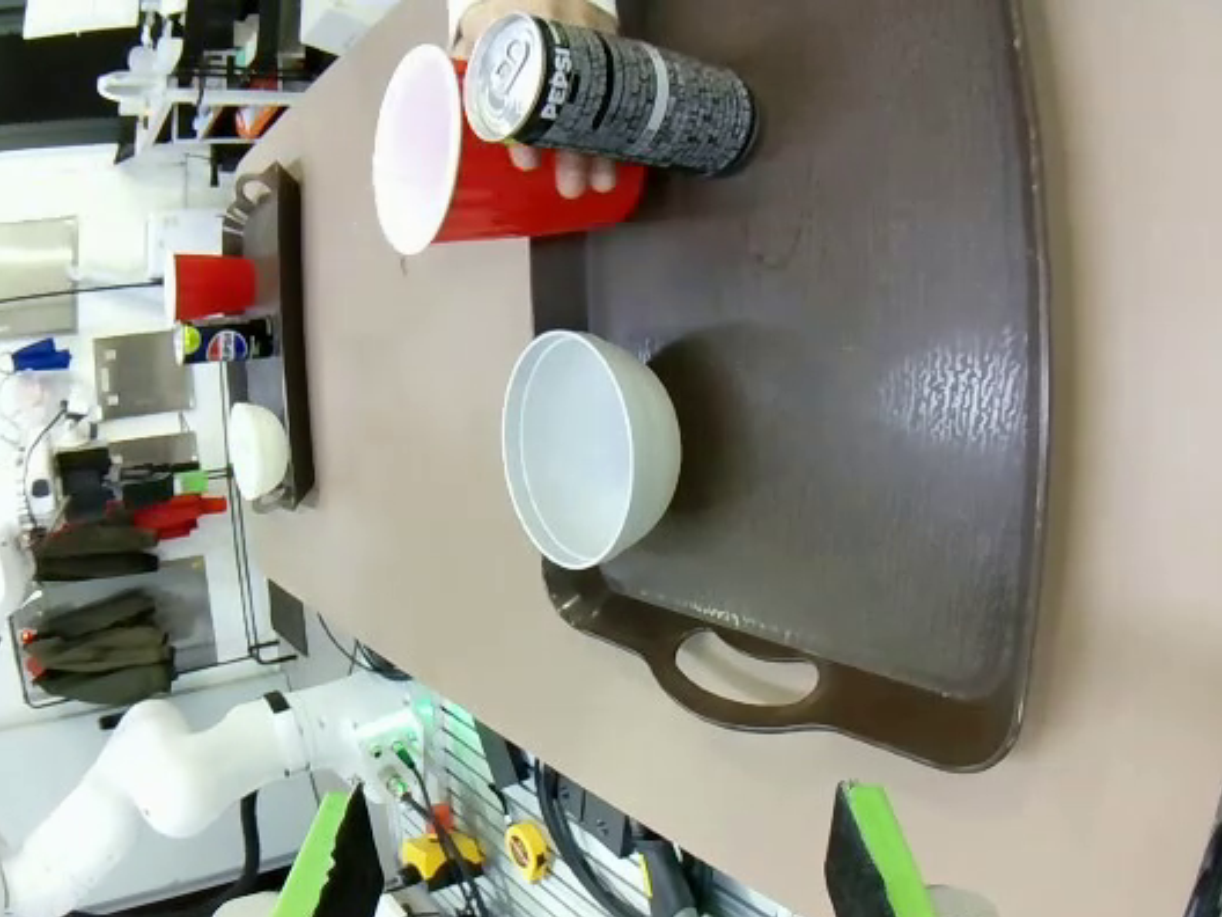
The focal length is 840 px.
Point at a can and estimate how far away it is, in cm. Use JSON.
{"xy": [614, 89], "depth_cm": 27.6}
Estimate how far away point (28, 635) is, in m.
3.342
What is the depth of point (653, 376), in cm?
40.8
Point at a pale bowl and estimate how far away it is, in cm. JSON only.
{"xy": [591, 448], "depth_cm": 44.0}
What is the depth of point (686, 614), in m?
0.423
